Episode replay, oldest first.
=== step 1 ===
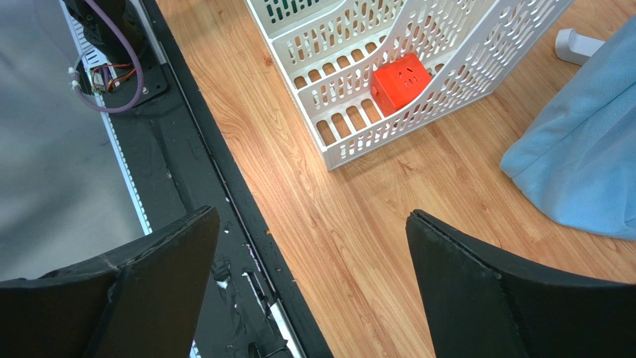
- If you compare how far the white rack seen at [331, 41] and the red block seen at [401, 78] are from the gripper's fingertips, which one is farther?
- The white rack
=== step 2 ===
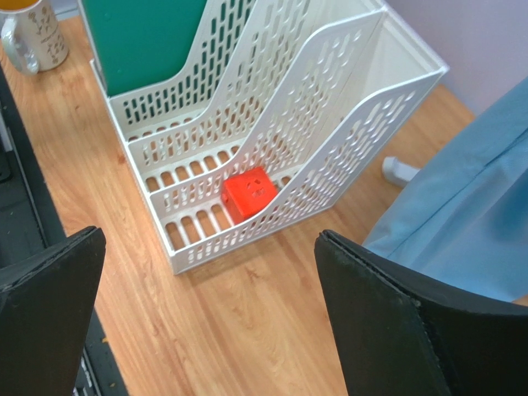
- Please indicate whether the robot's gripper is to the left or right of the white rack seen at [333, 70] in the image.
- Left
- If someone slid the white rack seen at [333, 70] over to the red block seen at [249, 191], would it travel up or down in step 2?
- Down
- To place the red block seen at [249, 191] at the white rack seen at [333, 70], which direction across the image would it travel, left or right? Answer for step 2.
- Right
